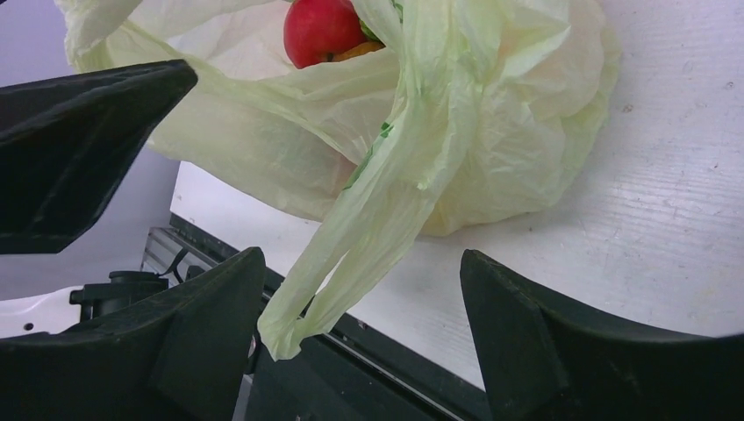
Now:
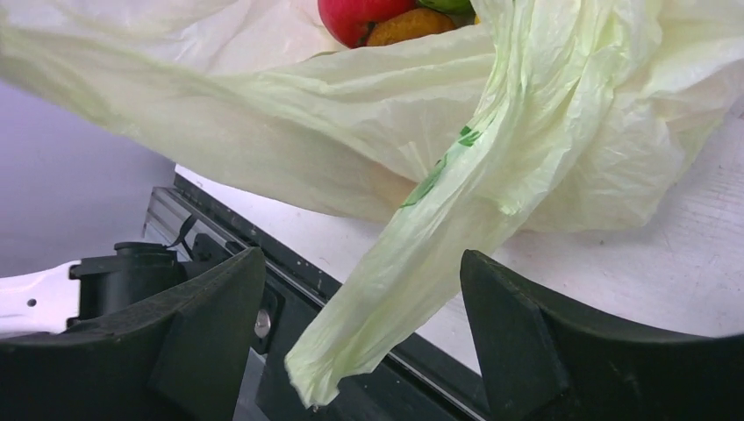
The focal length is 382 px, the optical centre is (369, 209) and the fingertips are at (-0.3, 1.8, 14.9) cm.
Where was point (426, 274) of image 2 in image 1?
[368, 249]
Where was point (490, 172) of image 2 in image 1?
[406, 158]
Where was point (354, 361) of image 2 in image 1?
[314, 324]
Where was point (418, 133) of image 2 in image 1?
[362, 128]
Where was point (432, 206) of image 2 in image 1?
[361, 186]
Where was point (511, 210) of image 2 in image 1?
[424, 185]
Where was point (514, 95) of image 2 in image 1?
[413, 95]
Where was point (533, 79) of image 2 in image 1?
[425, 82]
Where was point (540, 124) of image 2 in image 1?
[439, 118]
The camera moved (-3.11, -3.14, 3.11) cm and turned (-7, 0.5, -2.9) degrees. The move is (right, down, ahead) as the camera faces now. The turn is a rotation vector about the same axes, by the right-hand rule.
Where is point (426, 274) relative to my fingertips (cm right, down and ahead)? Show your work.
Match in image 1: (368, 249)
Lens distortion: small
Corrected for the turn = (368, 249) rotated by (7, -0.5, 2.9) degrees = (364, 202)
Disparity in y = 202 - 274 = -72 px
Pixels from centre = 202 - 209 = -7 px
Depth = (focal length * move down - pixels from centre * move ahead) / disparity = (382 * (-3.14) - (-7) * 3.11) / (-72) = (-1199.48 - (-21.77)) / (-72) = -1177.71 / (-72) = 16.4 cm
Right of the camera = (x - centre x) * depth / focal length = (426 - 369) * 16.4 / 382 = 2.4 cm
Down from the camera = (y - centre y) * depth / focal length = (274 - 209) * 16.4 / 382 = 2.8 cm
From the fingertips = (right, down, depth) - fingertips = (2.4, 2.8, 16.4) - (-0.3, 1.8, 14.9) = (2.7, 1.0, 1.5) cm
Would closing now pinch that exact spot? maybe
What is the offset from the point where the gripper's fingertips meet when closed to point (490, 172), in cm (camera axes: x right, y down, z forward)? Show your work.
Match in image 1: (406, 158)
Lens distortion: small
Corrected for the turn = (406, 158) rotated by (7, -0.5, 2.9) degrees = (407, 111)
Disparity in x = 407 - 490 = -83 px
Pixels from centre = 407 - 369 = 38 px
Depth = (focal length * move right - pixels from centre * move ahead) / disparity = (382 * (-3.11) - 38 * 3.11) / (-83) = (-1188.02 - 118.18) / (-83) = -1306.2 / (-83) = 15.7 cm
Right of the camera = (x - centre x) * depth / focal length = (490 - 369) * 15.7 / 382 = 5.0 cm
Down from the camera = (y - centre y) * depth / focal length = (172 - 209) * 15.7 / 382 = -1.5 cm
From the fingertips = (right, down, depth) - fingertips = (5.0, -1.5, 15.7) - (-0.3, 1.8, 14.9) = (5.3, -3.3, 0.8) cm
Would closing now pinch that exact spot? no
